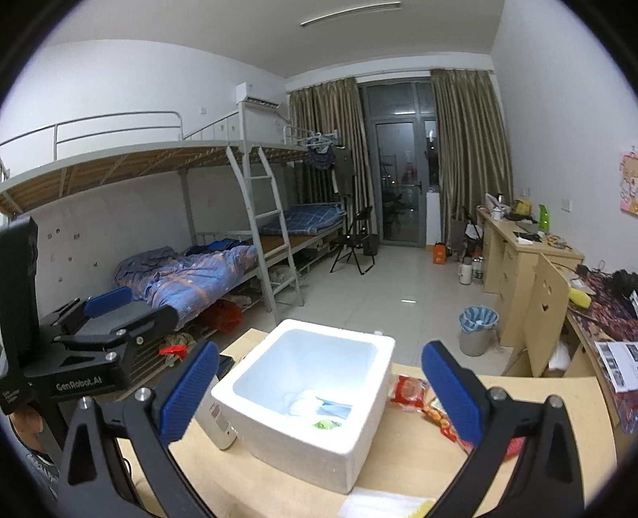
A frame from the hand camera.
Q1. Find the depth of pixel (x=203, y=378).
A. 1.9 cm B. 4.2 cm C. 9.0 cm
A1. C

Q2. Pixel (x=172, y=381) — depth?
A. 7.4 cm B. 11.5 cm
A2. A

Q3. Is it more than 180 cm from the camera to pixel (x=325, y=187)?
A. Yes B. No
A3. A

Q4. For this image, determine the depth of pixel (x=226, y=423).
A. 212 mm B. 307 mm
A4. B

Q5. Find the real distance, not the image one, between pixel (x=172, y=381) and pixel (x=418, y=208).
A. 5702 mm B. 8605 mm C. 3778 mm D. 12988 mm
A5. C

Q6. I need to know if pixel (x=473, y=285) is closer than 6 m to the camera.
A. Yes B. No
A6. A

